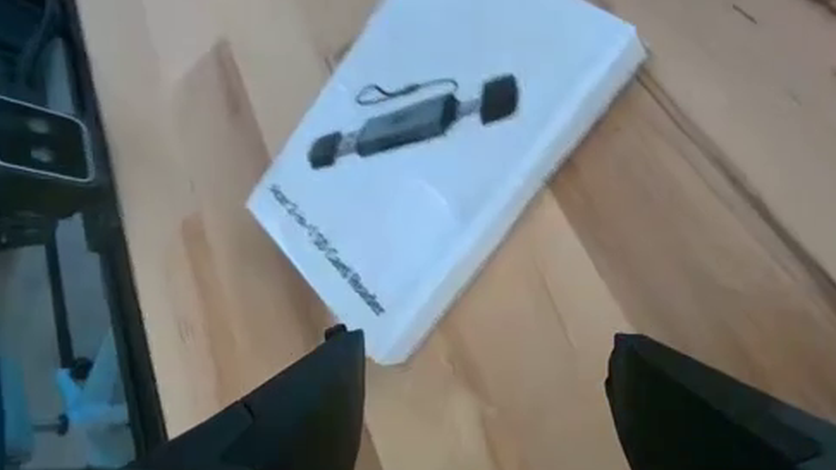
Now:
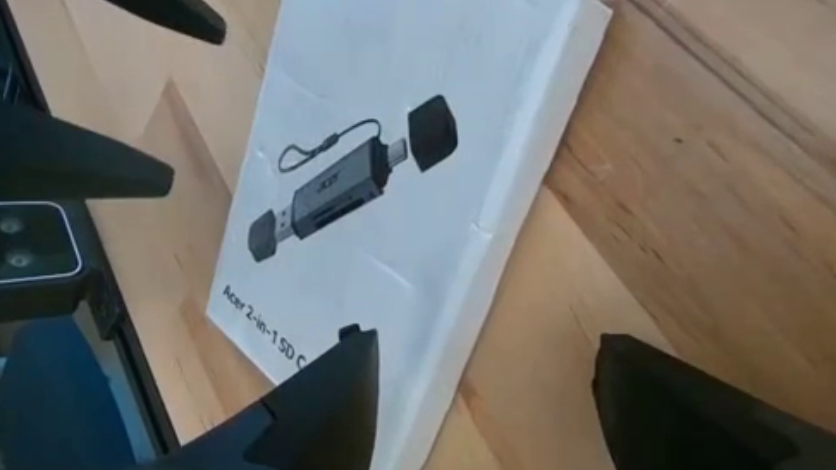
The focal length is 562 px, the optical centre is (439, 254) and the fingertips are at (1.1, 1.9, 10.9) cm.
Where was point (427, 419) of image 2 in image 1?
[420, 322]
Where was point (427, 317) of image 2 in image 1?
[451, 235]
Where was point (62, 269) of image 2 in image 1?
[76, 175]
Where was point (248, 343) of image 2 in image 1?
[282, 233]
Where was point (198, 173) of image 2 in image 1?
[232, 111]
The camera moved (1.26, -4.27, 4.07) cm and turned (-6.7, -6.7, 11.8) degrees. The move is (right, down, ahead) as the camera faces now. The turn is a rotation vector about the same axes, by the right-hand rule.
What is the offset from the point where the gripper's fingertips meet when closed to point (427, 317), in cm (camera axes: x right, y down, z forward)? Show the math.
Same point in image 1: (451, 235)
Lens distortion: small
With the camera's turn undone = (451, 235) rotated by (6.7, 6.7, -11.8) degrees = (506, 160)
Parallax in y = 160 - 317 = -157 px
Pixels from centre = 160 - 254 = -94 px
Depth = (focal length * move down - pixels from centre * move ahead) / parallax = (562 * (-4.27) - (-94) * 4.07) / (-157) = (-2399.74 - (-382.58)) / (-157) = -2017.16 / (-157) = 12.8 cm
Right of the camera = (x - centre x) * depth / focal length = (427 - 439) * 12.8 / 562 = -0.3 cm
Down from the camera = (y - centre y) * depth / focal length = (317 - 254) * 12.8 / 562 = 1.4 cm
From the fingertips = (right, down, depth) - fingertips = (-0.3, 1.4, 12.8) - (1.1, 1.9, 10.9) = (-1.4, -0.5, 1.9) cm
Between the fingers? no
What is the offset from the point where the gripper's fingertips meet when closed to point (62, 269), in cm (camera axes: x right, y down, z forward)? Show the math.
Same point in image 1: (76, 175)
Lens distortion: small
With the camera's turn undone = (76, 175) rotated by (6.7, 6.7, -11.8) degrees = (144, 181)
Parallax in y = 181 - 269 = -88 px
Pixels from centre = 181 - 254 = -73 px
Depth = (focal length * move down - pixels from centre * move ahead) / parallax = (562 * (-4.27) - (-73) * 4.07) / (-88) = (-2399.74 - (-297.11)) / (-88) = -2102.63 / (-88) = 23.9 cm
Right of the camera: about -16.3 cm
Down from the camera: about 0.6 cm
From the fingertips = (right, down, depth) - fingertips = (-16.3, 0.6, 23.9) - (1.1, 1.9, 10.9) = (-17.4, -1.3, 13.0) cm
Between the fingers? no
